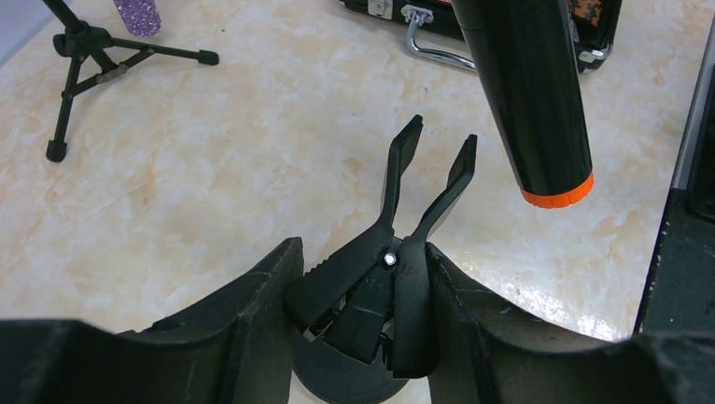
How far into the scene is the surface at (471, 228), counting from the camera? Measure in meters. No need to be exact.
0.37 meters

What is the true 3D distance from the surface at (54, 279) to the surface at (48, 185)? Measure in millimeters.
101 millimeters

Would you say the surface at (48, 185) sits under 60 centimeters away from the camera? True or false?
True

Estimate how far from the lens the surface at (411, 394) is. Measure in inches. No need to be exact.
12 inches

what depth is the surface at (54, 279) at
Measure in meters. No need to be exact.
0.36 meters

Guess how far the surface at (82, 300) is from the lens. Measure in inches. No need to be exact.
14 inches

